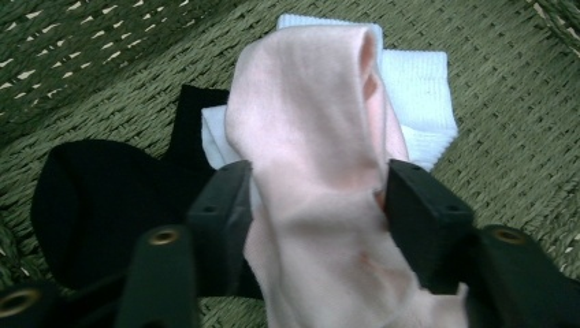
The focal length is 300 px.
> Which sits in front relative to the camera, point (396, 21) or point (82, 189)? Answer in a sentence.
For point (396, 21) versus point (82, 189), closer to the camera is point (82, 189).
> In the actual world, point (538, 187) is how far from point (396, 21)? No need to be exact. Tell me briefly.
distance from point (538, 187) to point (396, 21) is roughly 152 mm
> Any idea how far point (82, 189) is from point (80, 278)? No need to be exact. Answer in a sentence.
The direct distance between point (82, 189) and point (80, 278) works out to 46 mm.
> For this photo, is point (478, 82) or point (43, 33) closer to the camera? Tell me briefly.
Depth-wise, of point (478, 82) and point (43, 33), the nearer is point (43, 33).
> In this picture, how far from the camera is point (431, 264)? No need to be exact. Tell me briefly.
Point (431, 264) appears at a camera distance of 75 mm.
